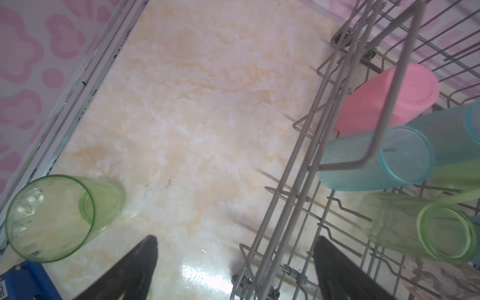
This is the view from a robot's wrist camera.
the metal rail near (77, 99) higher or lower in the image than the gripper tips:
higher
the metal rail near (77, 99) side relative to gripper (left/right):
left
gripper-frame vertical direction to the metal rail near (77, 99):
up
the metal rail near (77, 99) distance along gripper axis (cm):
27
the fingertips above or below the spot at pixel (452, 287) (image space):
above
